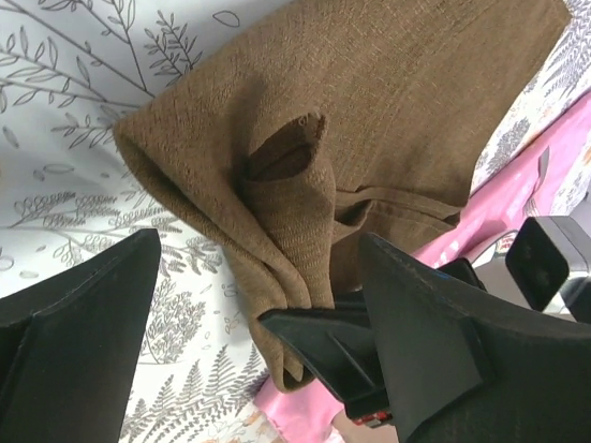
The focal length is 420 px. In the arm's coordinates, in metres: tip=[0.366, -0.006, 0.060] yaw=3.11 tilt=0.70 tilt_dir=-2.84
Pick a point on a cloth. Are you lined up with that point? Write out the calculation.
Cloth: pixel (366, 163)
Spot straight below the gripper: (237, 222)
Offset right in the picture ≈ 0.104 m
Offset up in the picture ≈ -0.030 m (measured in the arm's xy plane; from this camera angle, the point appears above the landing spot)
Picture right, in the arm's axes = (cos(yaw), sin(yaw)) = (cos(3.11), sin(3.11)) = (-1.000, 0.032)
Picture up, in the arm's axes = (-sin(yaw), cos(yaw)) = (-0.032, -1.000)
Move = offset right · picture right + offset up · picture up = 0.104 · (-1.000, 0.032) + (-0.030) · (-0.032, -1.000) = (-0.103, 0.033) m
Target = tip + move = (0.366, -0.006) + (-0.103, 0.033) = (0.263, 0.027) m
Distance to move = √((-0.103)² + 0.033²) = 0.108 m
Lined up (within 0.02 m)? 0.108 ≥ 0.02, so no
